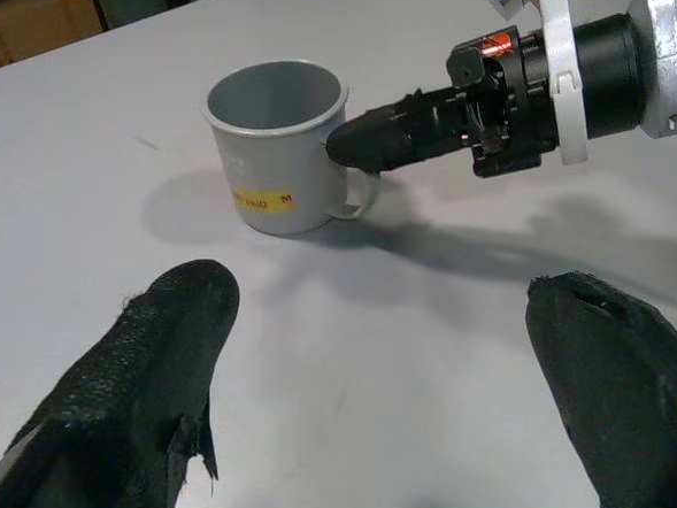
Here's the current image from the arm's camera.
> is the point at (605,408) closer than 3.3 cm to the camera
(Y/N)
N
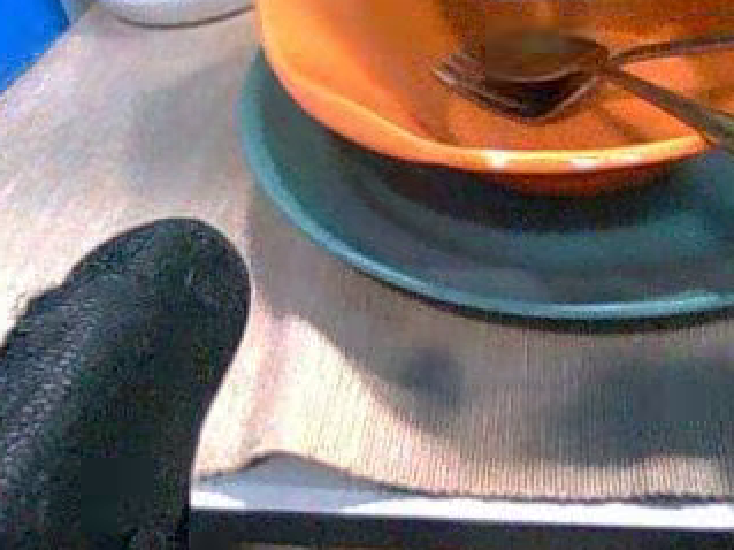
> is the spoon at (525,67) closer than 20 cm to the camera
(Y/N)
N
